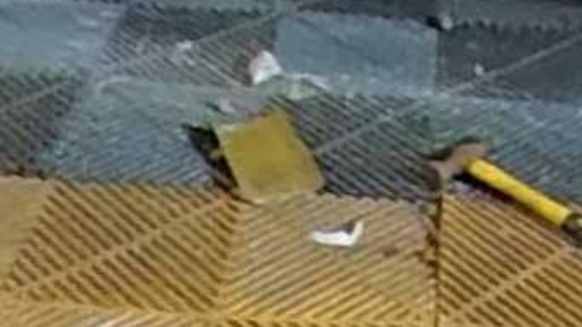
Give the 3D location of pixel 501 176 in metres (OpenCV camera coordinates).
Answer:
(0.213, 0.013, 1.247)

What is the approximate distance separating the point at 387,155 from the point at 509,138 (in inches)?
5.64

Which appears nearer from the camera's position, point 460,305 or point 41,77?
point 460,305

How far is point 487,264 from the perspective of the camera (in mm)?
1158

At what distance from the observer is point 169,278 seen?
116.3 centimetres

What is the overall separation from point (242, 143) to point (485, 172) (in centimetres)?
27.1

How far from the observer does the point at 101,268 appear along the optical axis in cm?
118.4

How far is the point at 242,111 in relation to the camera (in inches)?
54.31

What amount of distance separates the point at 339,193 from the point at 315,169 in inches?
2.69

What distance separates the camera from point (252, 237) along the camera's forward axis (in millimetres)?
1202

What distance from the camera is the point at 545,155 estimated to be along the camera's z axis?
4.416 ft

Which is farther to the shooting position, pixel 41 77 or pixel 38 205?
pixel 41 77

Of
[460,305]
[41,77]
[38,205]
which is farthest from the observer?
[41,77]

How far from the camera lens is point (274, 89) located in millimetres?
1393

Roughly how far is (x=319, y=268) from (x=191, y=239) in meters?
0.135

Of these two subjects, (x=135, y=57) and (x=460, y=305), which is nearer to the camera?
(x=460, y=305)

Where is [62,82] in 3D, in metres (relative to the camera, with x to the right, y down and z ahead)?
(-0.253, -0.089, 1.416)

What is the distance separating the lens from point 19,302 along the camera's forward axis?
112.9 cm

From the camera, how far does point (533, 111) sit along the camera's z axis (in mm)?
1385

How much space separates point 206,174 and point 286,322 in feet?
0.736

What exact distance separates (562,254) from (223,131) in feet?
1.290

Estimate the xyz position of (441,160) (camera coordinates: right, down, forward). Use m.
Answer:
(0.156, -0.003, 1.281)

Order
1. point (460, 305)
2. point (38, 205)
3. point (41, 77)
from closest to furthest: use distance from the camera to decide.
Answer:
point (460, 305)
point (38, 205)
point (41, 77)
